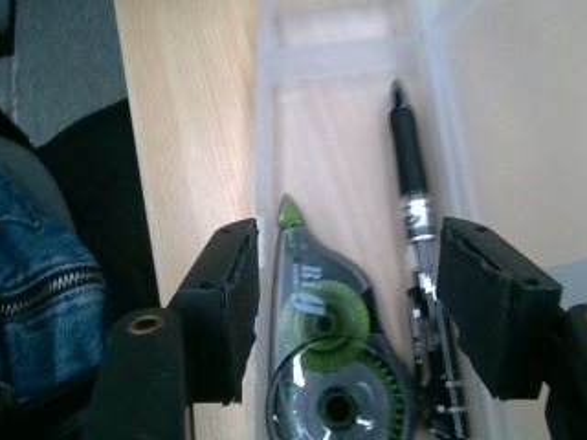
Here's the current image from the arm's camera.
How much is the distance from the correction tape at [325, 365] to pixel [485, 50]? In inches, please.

6.1 inches.

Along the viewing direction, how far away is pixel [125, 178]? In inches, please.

10.7 inches.

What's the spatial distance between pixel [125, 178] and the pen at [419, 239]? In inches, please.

8.0 inches.

